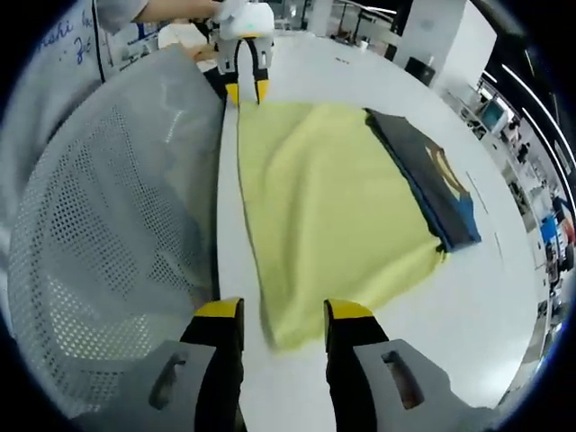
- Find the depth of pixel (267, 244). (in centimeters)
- About 18.1 cm.
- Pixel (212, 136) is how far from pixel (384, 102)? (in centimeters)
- About 45.6 cm.
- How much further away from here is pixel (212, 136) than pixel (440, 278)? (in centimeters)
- About 8.2 cm.
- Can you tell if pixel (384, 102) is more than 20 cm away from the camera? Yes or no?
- Yes.
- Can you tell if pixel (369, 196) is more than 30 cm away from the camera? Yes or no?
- No.
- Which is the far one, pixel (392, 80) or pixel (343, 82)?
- Pixel (392, 80).
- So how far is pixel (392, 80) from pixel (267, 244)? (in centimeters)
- About 88.9 cm.
